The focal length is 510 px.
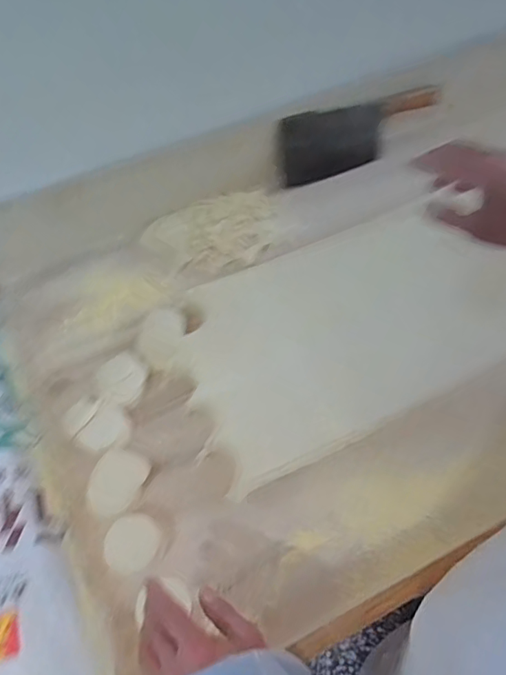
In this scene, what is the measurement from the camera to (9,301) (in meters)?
0.798

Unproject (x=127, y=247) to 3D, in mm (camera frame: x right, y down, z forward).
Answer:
(-202, -145, 814)

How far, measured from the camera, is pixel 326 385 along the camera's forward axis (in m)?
0.681

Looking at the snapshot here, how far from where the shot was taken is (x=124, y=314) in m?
0.750

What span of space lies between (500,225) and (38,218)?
0.633 meters

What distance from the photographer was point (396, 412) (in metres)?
0.664

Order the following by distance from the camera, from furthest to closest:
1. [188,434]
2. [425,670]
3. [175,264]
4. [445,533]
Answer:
[175,264] > [188,434] > [445,533] > [425,670]

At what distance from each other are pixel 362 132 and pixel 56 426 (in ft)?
2.124

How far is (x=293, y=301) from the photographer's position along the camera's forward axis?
718 millimetres

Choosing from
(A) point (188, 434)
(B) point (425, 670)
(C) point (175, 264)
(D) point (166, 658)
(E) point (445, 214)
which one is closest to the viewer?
(B) point (425, 670)

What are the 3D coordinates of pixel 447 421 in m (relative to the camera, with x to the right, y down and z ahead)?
(0.251, 0.108, 0.657)

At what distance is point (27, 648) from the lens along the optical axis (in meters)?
0.526

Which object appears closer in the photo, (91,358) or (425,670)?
(425,670)

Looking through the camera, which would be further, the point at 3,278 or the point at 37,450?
the point at 3,278

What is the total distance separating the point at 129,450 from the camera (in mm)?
621

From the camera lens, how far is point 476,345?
0.684 metres

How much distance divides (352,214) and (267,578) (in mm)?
569

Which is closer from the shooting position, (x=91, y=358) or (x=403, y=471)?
(x=403, y=471)

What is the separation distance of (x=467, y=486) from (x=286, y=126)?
0.575m

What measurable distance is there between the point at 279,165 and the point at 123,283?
1.035 feet

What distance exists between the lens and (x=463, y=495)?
604 mm

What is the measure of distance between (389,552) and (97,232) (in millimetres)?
614

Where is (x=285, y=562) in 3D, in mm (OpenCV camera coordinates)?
(36, 252, 565)
